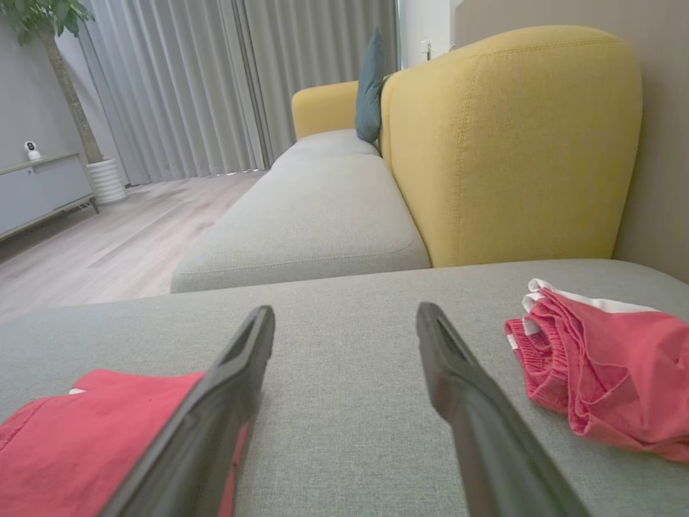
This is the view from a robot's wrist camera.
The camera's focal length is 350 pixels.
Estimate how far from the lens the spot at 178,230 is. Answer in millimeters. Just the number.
2189
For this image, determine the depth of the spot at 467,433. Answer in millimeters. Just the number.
71
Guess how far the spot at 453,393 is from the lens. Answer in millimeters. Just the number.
79
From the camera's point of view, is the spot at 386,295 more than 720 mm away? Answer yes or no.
No
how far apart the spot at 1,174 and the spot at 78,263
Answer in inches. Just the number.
35
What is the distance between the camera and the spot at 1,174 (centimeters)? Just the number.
211
